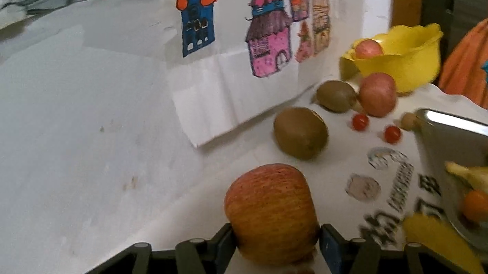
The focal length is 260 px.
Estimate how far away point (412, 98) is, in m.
0.47
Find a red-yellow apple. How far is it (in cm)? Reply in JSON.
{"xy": [272, 214], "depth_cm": 13.2}
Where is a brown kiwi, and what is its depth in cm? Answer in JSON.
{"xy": [301, 132], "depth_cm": 25.0}
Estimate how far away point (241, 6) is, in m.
0.20
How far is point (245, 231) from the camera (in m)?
0.13
